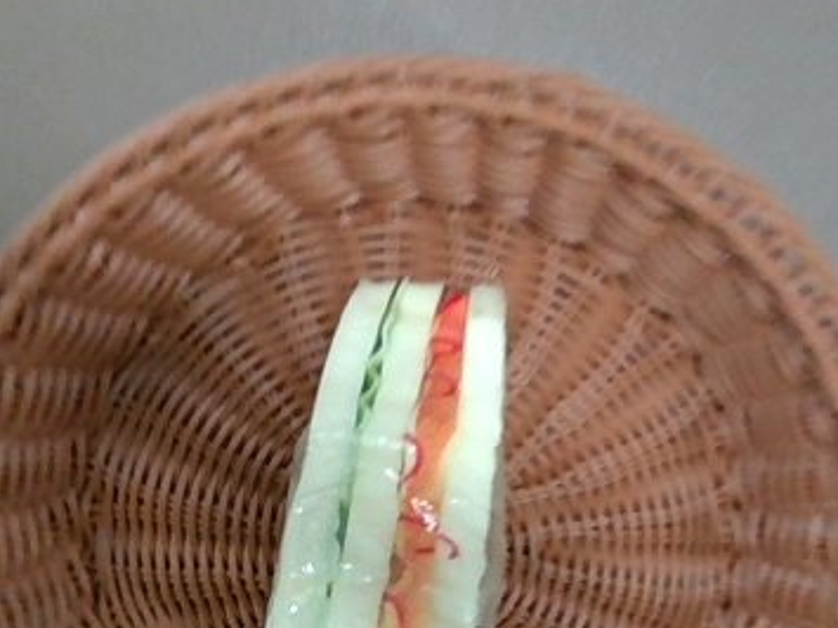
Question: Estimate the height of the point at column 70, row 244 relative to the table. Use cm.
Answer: Measured up from the table, the point at column 70, row 244 is at 5.4 cm.

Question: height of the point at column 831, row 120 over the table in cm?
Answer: The point at column 831, row 120 is 0.0 cm above the table.

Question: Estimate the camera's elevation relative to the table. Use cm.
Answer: The camera is 31.1 cm above the table.

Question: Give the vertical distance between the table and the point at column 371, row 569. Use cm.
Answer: Relative to the table, the height of the point at column 371, row 569 is 10.7 cm.

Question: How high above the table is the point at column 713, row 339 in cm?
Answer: Relative to the table, the height of the point at column 713, row 339 is 2.6 cm.

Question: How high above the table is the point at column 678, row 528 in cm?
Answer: Relative to the table, the height of the point at column 678, row 528 is 1.7 cm.

